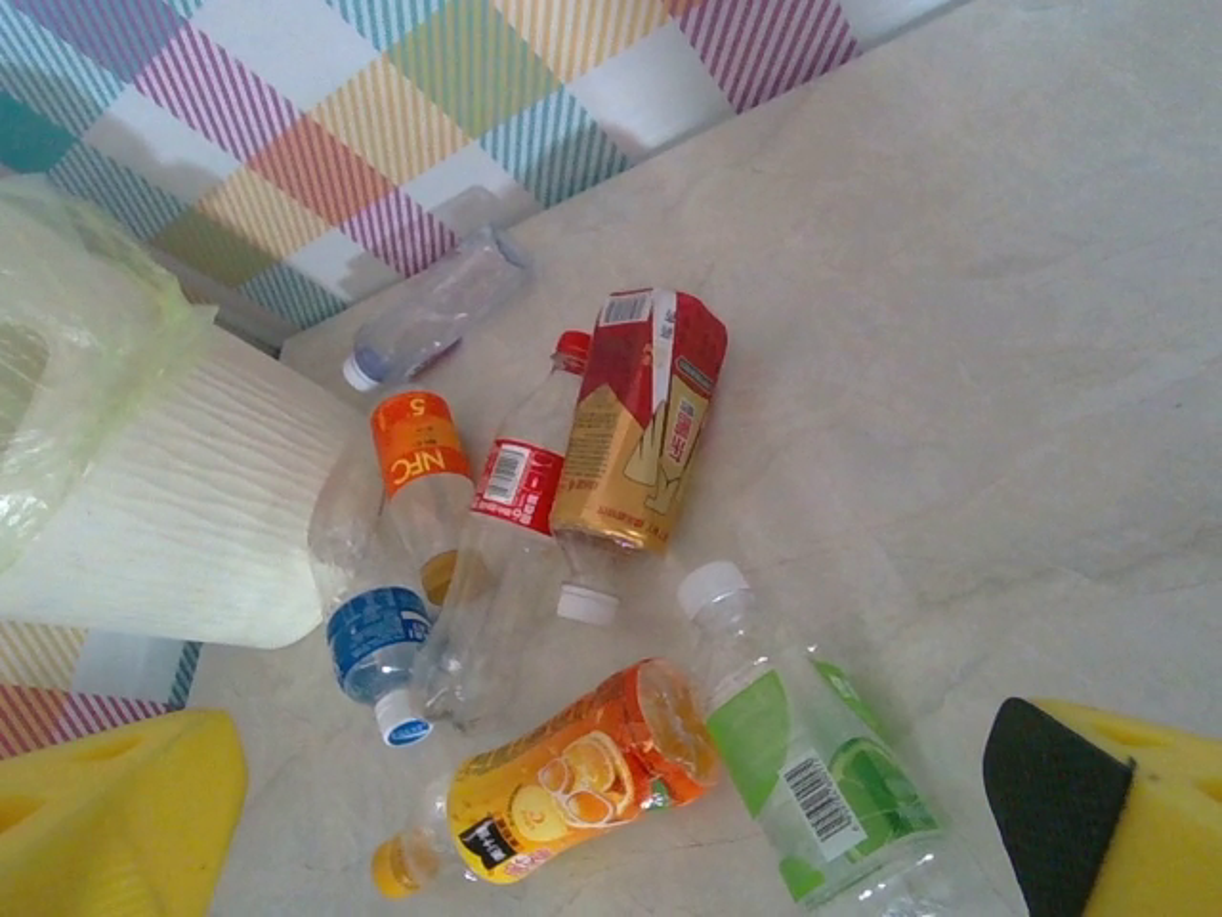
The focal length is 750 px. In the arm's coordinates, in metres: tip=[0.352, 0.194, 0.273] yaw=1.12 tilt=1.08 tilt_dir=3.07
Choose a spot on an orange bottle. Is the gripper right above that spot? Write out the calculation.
Orange bottle: at (625, 753)
Spot straight below the gripper: (1016, 826)
Offset right in the image ≈ -0.134 m
Offset up in the image ≈ 0.031 m
Image right, in the arm's axes = (cos(yaw), sin(yaw)) = (cos(1.12), sin(1.12)) = (0.436, 0.900)
Image up, in the arm's axes = (-sin(yaw), cos(yaw)) = (-0.900, 0.436)
Move = offset right · image right + offset up · image up = -0.134 · (0.436, 0.900) + 0.031 · (-0.900, 0.436) = (-0.086, -0.107) m
Target = tip + move = (0.352, 0.194) + (-0.086, -0.107) = (0.266, 0.087) m
Distance to move = √((-0.086)² + (-0.107)²) = 0.137 m
Lined up (within 0.02 m)? 0.137 ≥ 0.02, so no
